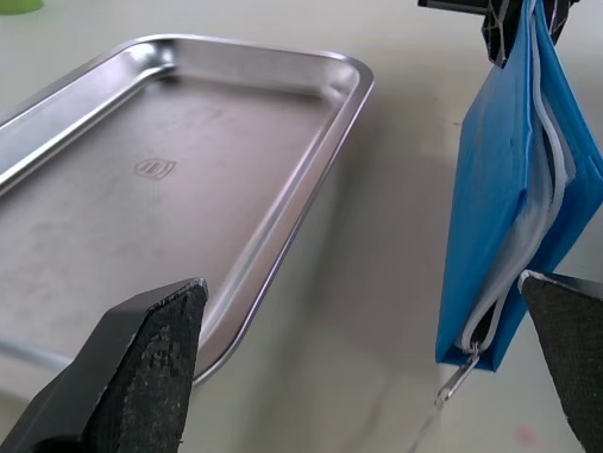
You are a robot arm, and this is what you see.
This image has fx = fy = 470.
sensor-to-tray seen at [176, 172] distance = 29.8 centimeters
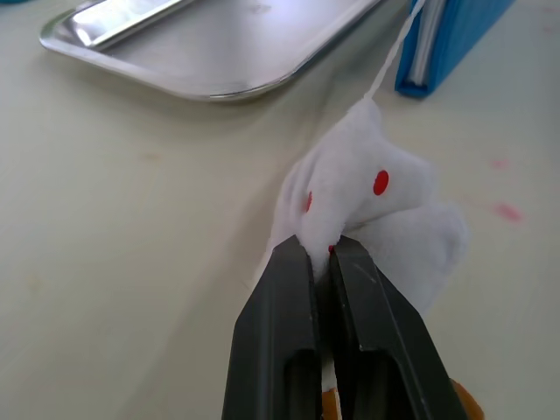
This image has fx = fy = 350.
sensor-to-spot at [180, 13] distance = 32.1 centimeters
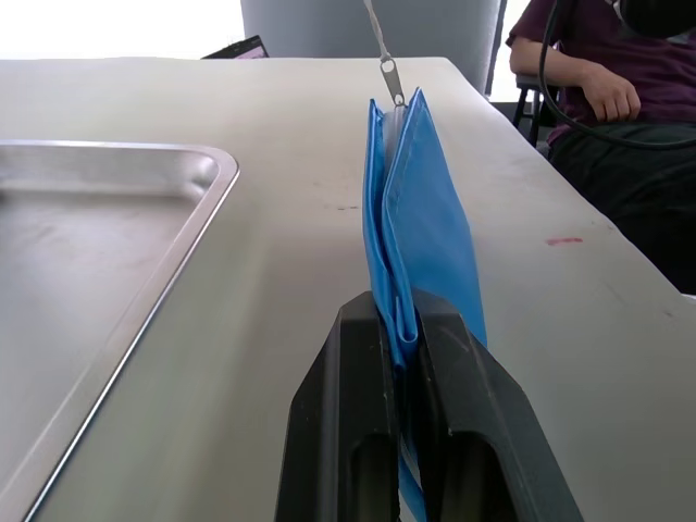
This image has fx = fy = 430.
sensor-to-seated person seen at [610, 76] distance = 88.2 centimeters
